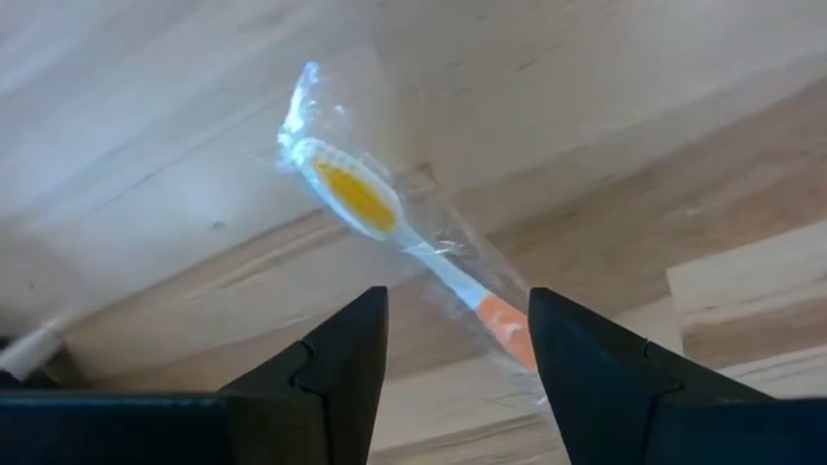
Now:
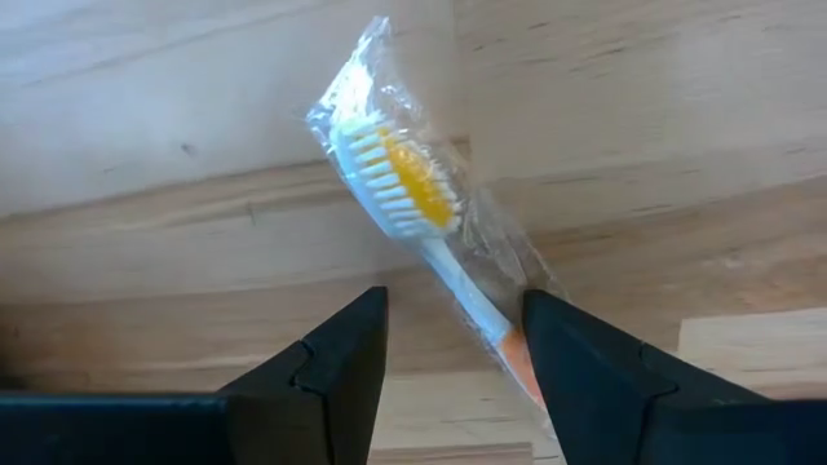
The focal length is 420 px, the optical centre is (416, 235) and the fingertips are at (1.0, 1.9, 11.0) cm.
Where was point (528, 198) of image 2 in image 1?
[494, 199]
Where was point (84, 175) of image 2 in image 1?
[150, 263]
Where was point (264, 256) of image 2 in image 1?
[297, 294]
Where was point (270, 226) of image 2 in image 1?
[295, 270]
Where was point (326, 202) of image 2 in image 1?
[333, 241]
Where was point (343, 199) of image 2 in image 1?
[346, 235]
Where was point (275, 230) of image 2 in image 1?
[300, 272]
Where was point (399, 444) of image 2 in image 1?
[444, 431]
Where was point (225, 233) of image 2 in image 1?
[263, 283]
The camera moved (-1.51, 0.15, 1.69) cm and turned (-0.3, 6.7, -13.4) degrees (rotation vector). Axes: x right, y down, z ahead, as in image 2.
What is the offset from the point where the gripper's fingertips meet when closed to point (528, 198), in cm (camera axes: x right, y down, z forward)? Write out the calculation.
Same point in image 1: (494, 199)
Lens distortion: small
Corrected for the turn = (494, 199) rotated by (0.3, -6.7, 13.4) degrees = (451, 210)
Disparity in x = 451 − 528 = -77 px
Pixels from centre = 451 − 416 = 35 px
Depth = (focal length × move right − pixels from centre × move ahead) ÷ disparity = (420 × (-1.51) − 35 × 1.69) ÷ (-77) = (-634.2 − 59.15) ÷ (-77) = -693.35 ÷ (-77) = 9.0 cm
Right of the camera = (x − centre x) × depth ÷ focal length = (528 − 416) × 9.0 ÷ 420 = 2.4 cm
Down from the camera = (y − centre y) × depth ÷ focal length = (198 − 235) × 9.0 ÷ 420 = -0.8 cm
Offset = (right, down, depth) − fingertips = (2.4, -0.8, 9.0) − (1.0, 1.9, 11.0) = (1.4, -2.7, -2.0) cm
Between the fingers? no
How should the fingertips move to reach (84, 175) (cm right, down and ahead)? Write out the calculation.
Same point in image 1: (150, 263)
Lens distortion: small
Corrected for the turn = (150, 263) rotated by (0.3, -6.7, 13.4) degrees = (77, 189)
Disparity in y = 189 − 175 = 14 px
Pixels from centre = 189 − 235 = -46 px
Depth = (focal length × move down − pixels from centre × move ahead) ÷ disparity = (420 × 0.15 − (-46) × 1.69) ÷ 14 = (63 − (-77.74)) ÷ 14 = 140.74 ÷ 14 = 10.1 cm
Right of the camera = (x − centre x) × depth ÷ focal length = (84 − 416) × 10.1 ÷ 420 = -8.0 cm
Down from the camera = (y − centre y) × depth ÷ focal length = (175 − 235) × 10.1 ÷ 420 = -1.4 cm
Offset = (right, down, depth) − fingertips = (-8.0, -1.4, 10.1) − (1.0, 1.9, 11.0) = (-9.0, -3.3, -0.9) cm
Between the fingers? no
